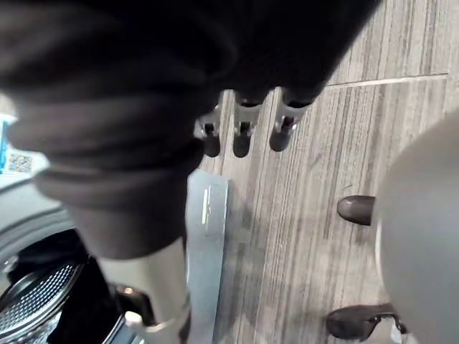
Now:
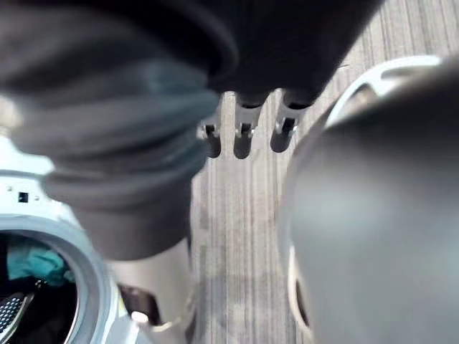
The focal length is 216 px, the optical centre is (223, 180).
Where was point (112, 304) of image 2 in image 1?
hidden
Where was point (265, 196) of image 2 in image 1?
[317, 208]
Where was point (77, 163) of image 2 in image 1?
on the gripper
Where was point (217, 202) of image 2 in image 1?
[263, 204]
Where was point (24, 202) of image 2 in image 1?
hidden
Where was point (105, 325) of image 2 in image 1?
hidden
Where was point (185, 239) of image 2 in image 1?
on the gripper
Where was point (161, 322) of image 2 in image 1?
on the gripper
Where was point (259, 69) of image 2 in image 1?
on the gripper
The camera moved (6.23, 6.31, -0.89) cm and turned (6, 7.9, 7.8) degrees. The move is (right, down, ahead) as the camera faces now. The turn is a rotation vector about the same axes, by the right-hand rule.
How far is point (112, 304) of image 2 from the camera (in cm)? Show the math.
In image 1: hidden, so can't triangulate
Estimated depth ~ 45.1 cm
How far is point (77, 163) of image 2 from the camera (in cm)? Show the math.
In image 1: it moves with the camera, so can't triangulate
Estimated depth ~ 4.5 cm
